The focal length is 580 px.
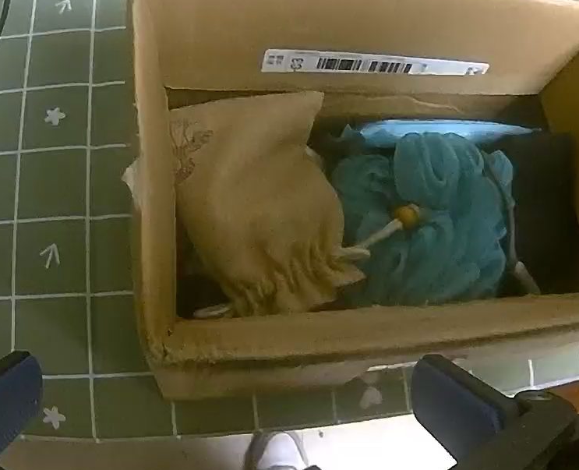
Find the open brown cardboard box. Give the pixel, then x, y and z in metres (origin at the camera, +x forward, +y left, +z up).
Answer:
[419, 330], at (0.207, -0.048, -0.035)

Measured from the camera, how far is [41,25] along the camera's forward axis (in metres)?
0.389

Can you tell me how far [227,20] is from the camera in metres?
0.252

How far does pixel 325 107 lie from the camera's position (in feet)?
1.038

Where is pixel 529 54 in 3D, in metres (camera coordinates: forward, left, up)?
(0.301, -0.140, 0.101)

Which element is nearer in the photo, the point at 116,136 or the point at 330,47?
the point at 330,47

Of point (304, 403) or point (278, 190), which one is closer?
point (278, 190)

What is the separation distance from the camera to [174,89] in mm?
291

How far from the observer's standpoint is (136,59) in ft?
0.674

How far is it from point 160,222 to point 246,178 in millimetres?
76

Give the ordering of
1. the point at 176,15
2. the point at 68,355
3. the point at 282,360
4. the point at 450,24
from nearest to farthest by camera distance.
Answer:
the point at 282,360 → the point at 176,15 → the point at 450,24 → the point at 68,355

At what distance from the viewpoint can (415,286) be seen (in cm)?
27.0

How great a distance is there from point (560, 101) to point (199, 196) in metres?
0.225

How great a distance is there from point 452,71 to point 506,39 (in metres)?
0.036

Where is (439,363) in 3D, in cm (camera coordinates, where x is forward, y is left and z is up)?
(13.2, -3.6, -3.0)

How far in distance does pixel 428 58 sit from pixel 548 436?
250 millimetres

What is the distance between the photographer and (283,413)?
0.338m

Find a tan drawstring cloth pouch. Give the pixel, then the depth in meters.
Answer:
[255, 205], 0.282 meters

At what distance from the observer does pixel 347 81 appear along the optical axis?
30.3 cm
